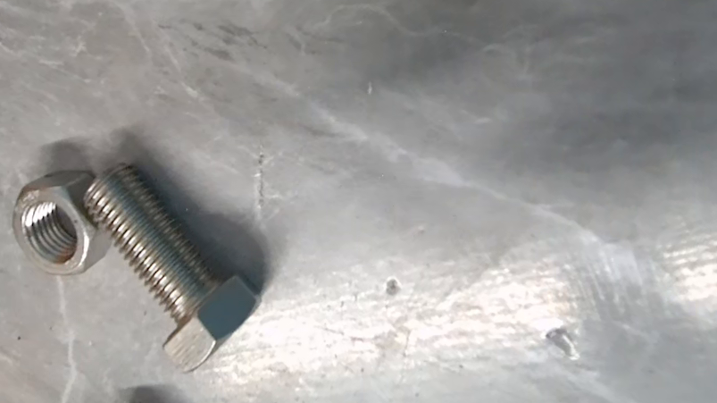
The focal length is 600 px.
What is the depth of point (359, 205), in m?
0.148
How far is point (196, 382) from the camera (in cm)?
17.5
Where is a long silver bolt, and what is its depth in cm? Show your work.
Pixel: (210, 302)
Edge pixels: (84, 194), (226, 338)
Span in the image = √((226 − 84)² + (338 − 194)²) = 202 px
True span ≈ 4.9 cm
Distance from the camera = focal length × true span ÷ span in the image = 600 × 4.9 ÷ 202 = 14.6 cm
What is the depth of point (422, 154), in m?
0.140
